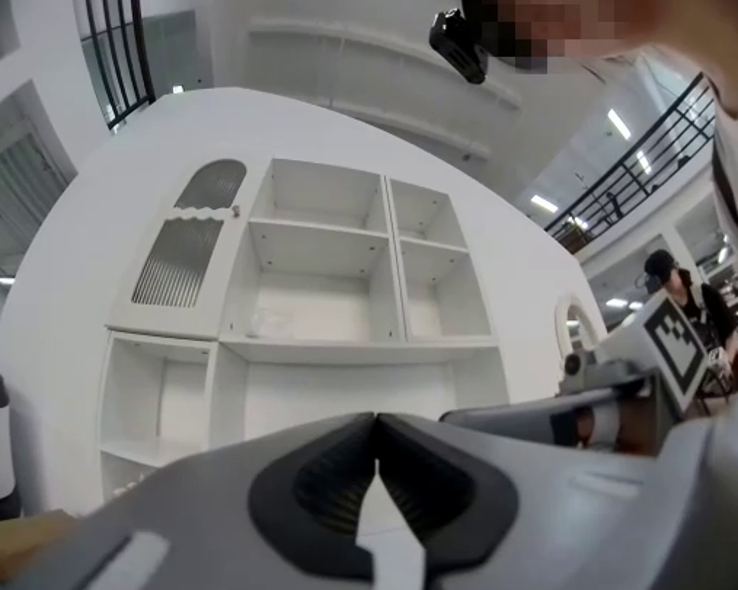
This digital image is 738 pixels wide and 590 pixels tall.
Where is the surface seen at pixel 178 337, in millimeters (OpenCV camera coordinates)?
(-390, 83, 361)

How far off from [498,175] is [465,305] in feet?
18.470

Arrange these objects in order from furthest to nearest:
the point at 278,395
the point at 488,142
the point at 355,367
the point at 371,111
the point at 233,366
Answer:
the point at 488,142 → the point at 371,111 → the point at 355,367 → the point at 278,395 → the point at 233,366

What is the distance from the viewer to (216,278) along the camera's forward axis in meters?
0.426

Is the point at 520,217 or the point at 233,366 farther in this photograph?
the point at 520,217

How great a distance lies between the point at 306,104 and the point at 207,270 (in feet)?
6.194

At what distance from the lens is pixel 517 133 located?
359.2 cm

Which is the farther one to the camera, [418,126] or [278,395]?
[418,126]

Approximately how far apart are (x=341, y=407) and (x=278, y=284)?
0.457m

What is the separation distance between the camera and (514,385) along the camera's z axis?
798 millimetres

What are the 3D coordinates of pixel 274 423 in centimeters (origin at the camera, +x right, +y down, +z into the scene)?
(-27.0, 36.3, 54.0)

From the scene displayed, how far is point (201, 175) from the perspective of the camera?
0.551 meters

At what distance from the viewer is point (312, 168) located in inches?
28.41

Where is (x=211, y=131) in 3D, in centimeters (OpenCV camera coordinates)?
(-97.6, -102.8, 102.1)

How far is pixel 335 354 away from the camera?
522mm

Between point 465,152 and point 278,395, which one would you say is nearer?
point 278,395

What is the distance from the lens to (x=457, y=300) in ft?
2.429

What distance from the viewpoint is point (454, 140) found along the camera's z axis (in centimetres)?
405.6

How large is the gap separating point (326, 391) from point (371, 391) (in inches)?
5.59

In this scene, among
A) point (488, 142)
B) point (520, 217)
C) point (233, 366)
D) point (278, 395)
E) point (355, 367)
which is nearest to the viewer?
point (233, 366)

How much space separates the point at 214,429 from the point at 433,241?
98.2cm

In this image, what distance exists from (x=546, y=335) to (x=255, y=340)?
53.13 inches

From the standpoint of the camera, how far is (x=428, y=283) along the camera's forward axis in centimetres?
87.6
